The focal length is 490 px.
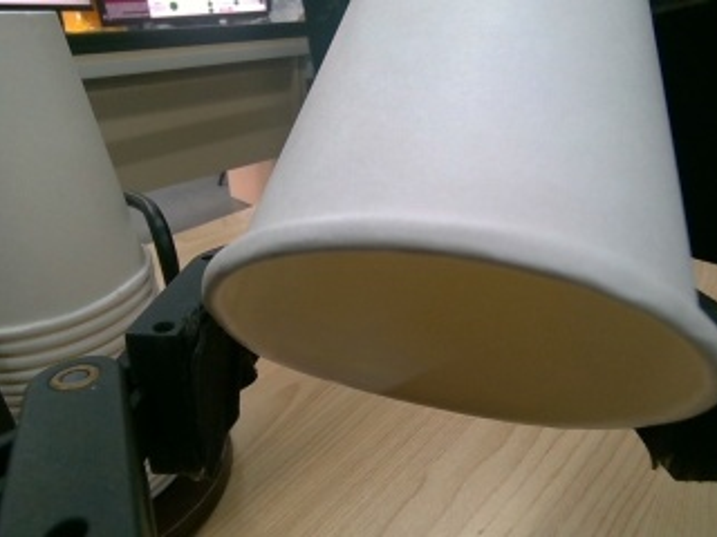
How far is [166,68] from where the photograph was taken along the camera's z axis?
1426 millimetres

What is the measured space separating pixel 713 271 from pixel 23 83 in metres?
0.476

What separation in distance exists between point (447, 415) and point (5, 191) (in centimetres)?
22.1

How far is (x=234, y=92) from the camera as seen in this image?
64.85 inches

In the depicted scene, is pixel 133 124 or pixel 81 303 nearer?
pixel 81 303

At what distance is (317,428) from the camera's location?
26.0cm

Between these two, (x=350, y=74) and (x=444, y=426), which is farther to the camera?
(x=444, y=426)

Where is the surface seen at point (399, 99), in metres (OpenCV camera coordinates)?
(0.005, -0.022, 0.063)

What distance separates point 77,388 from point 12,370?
4.61 inches

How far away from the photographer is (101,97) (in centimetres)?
136.7

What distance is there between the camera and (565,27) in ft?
0.218

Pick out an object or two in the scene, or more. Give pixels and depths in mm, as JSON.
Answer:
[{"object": "cup", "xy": [485, 168], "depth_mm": 54}]

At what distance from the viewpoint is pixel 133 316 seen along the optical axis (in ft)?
0.594

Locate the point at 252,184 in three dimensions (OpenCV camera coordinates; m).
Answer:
(-0.489, -0.387, 2.250)

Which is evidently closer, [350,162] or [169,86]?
[350,162]

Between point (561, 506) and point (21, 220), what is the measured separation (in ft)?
0.781

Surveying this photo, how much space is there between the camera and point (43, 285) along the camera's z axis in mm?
154

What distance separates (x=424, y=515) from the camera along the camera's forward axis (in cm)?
21.4
